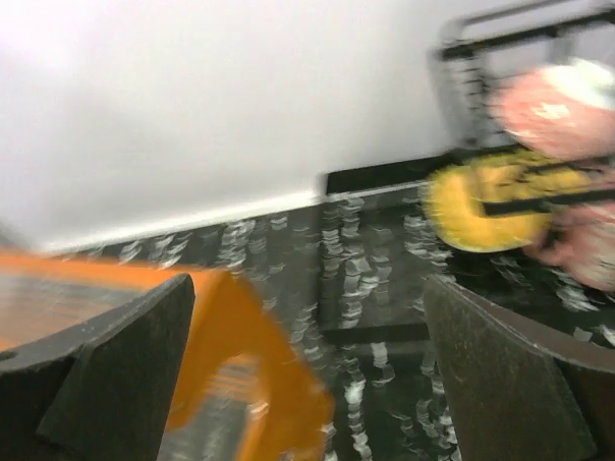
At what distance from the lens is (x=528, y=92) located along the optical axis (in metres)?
0.369

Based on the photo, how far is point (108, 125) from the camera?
645 millimetres

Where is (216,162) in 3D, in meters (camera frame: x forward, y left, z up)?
(0.697, 0.159, 0.119)

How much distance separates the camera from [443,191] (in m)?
0.594

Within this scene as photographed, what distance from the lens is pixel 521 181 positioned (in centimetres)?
39.8

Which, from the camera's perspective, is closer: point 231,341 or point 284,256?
point 231,341

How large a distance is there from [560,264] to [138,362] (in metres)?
0.523

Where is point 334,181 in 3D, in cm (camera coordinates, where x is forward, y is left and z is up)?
(66.8, -4.5, 8.2)

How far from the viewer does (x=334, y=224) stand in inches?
26.83

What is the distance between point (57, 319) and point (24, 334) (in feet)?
0.092

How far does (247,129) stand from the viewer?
0.645 meters

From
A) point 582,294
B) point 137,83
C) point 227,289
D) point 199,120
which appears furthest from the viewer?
point 199,120

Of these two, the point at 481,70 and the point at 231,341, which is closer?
the point at 231,341

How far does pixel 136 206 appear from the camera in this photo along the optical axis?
0.788m

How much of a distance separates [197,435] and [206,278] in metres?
0.180

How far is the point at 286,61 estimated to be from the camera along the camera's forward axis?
0.556 metres

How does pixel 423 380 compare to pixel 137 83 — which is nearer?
pixel 423 380

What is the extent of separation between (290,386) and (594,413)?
14.01 inches

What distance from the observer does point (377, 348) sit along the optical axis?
520 millimetres

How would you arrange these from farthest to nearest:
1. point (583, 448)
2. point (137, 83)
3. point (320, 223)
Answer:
point (320, 223) → point (137, 83) → point (583, 448)

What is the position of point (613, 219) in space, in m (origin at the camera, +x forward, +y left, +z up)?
(0.375, -0.293, 0.011)

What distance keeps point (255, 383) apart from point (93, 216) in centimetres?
64.6

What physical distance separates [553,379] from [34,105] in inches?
29.75
